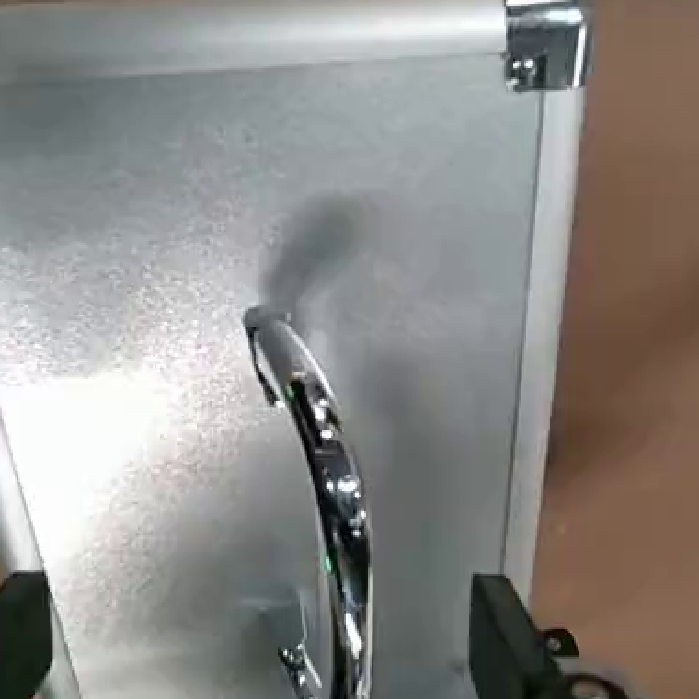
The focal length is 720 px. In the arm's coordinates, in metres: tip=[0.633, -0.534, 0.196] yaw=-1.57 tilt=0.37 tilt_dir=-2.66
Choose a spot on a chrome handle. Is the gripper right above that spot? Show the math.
Chrome handle: pixel (326, 508)
Spot straight below the gripper: (250, 491)
Gap right in the image ~ 0.012 m
Gap up in the image ~ 0.024 m (measured in the arm's xy plane; from this camera angle, the point appears below the landing spot)
Image right, in the arm's axes = (cos(yaw), sin(yaw)) = (cos(-1.57), sin(-1.57)) = (0.001, -1.000)
Image up, in the arm's axes = (-sin(yaw), cos(yaw)) = (1.000, 0.001)
Move = gap right * image right + gap up * image up = 0.012 * (0.001, -1.000) + 0.024 * (1.000, 0.001) = (0.024, -0.012) m
Target = tip + move = (0.633, -0.534) + (0.024, -0.012) = (0.657, -0.546) m
Distance to move = sqrt(0.024**2 + (-0.012)**2) = 0.027 m
Lined up (within 0.02 m)? 0.027 >= 0.02, so no
